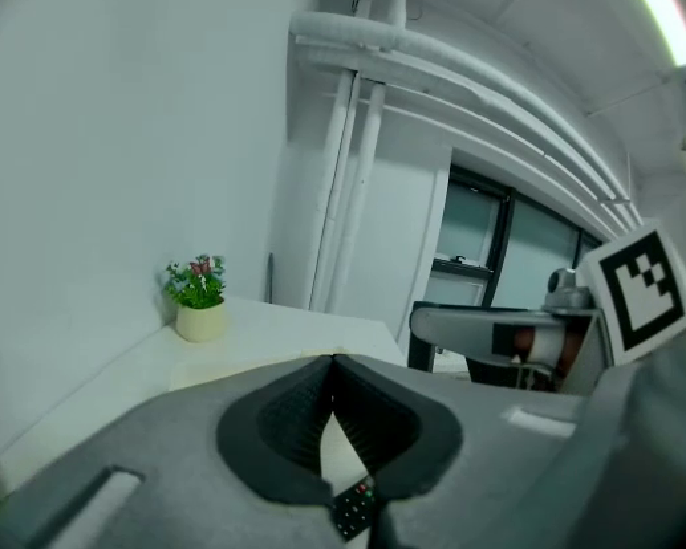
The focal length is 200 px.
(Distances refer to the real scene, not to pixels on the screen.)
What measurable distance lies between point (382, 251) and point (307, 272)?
1.778ft

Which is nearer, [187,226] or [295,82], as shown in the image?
[187,226]

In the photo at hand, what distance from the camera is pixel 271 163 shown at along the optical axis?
92.9 cm

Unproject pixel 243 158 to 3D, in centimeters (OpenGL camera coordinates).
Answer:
(-36.6, 42.8, -61.8)

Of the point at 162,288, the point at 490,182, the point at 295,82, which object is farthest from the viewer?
the point at 490,182

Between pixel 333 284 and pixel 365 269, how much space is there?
298 mm

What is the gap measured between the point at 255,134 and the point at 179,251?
1.839 ft

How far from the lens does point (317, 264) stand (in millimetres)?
1117

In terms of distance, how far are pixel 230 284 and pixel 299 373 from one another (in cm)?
80.7

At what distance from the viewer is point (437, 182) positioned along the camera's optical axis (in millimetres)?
1249

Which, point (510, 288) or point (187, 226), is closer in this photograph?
point (187, 226)

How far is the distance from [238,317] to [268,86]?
91.1 centimetres

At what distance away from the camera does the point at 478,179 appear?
1.531m

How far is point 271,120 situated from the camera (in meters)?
0.750

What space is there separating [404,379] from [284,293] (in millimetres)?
1333

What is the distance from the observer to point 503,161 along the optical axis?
1245mm

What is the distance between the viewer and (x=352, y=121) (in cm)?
92.2

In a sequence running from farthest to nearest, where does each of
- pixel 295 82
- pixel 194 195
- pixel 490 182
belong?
pixel 490 182
pixel 295 82
pixel 194 195

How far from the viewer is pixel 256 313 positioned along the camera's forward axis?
1.859 ft

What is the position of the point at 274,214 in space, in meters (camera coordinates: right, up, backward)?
(-0.437, 0.383, -1.189)

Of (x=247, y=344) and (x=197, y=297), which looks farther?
(x=247, y=344)

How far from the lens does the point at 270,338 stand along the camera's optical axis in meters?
0.467

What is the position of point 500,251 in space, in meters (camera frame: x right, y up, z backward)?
(1.552, 0.205, -1.686)
